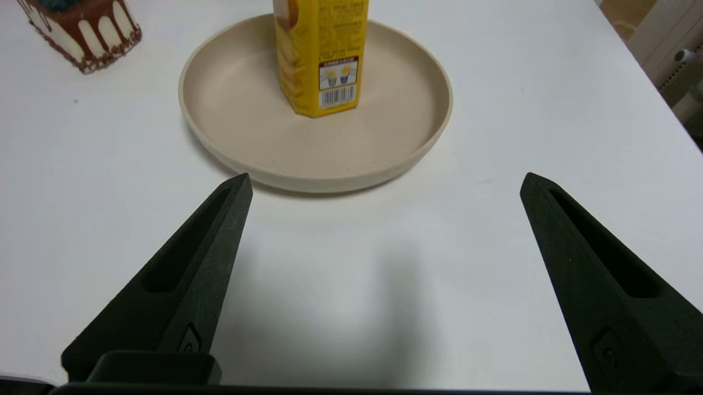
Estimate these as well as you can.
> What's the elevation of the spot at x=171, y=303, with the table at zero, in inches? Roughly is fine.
5
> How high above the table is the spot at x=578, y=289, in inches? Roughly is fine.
5
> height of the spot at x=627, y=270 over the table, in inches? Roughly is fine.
5
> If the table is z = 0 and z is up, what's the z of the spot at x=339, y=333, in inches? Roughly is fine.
0
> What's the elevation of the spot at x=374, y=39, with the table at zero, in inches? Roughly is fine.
1
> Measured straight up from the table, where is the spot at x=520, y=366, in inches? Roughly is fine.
0
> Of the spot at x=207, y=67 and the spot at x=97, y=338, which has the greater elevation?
spot at x=97, y=338
